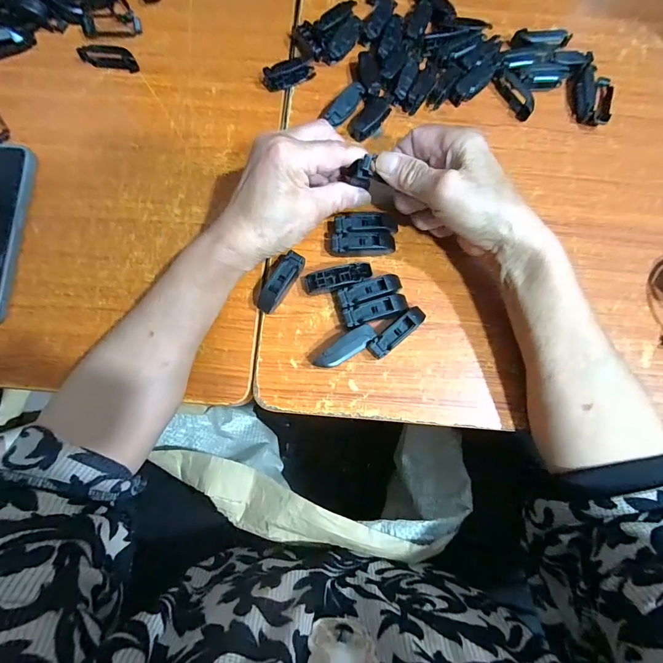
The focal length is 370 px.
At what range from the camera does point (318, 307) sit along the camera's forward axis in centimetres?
31.8

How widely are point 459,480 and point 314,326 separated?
0.715 ft

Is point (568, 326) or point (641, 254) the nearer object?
point (568, 326)

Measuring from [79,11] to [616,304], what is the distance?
0.590m

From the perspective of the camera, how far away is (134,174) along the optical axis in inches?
13.61

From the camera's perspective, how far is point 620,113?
1.200 ft

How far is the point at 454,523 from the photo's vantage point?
33.3 cm

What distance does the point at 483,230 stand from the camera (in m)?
0.257

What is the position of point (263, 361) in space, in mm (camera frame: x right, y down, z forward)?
(-57, 25, 309)

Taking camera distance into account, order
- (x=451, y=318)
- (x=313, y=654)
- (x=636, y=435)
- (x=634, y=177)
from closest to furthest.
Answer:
1. (x=313, y=654)
2. (x=636, y=435)
3. (x=451, y=318)
4. (x=634, y=177)

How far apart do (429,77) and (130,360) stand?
0.364 m

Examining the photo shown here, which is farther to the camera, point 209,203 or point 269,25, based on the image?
point 269,25

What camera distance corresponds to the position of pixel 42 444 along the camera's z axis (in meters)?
0.241

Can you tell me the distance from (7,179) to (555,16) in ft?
1.892

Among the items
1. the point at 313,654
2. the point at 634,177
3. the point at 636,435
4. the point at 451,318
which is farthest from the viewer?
the point at 634,177

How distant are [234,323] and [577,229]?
32.1 cm

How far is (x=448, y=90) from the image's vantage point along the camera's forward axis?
0.353 m

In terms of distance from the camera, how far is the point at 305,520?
1.013ft

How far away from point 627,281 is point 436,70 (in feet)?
0.865

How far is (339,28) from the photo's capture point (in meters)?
0.359

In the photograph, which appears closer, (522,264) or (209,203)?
(522,264)

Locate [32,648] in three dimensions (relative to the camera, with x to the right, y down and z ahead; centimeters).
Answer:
(-13.8, 14.6, 17.0)

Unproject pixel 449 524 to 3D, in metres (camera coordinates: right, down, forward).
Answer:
(0.106, 0.172, 0.330)
